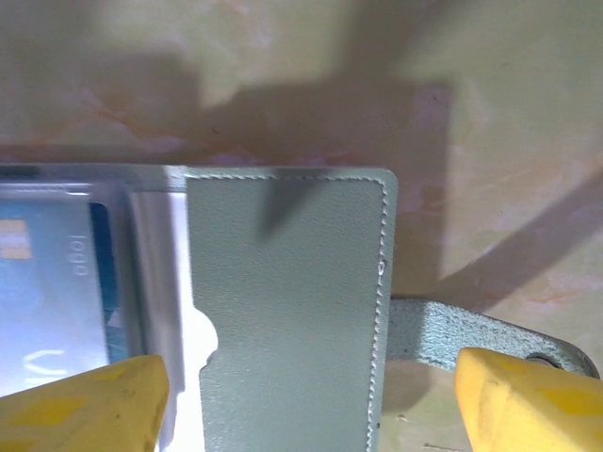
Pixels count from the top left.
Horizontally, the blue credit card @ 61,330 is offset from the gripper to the left.
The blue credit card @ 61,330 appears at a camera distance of 10.7 cm.
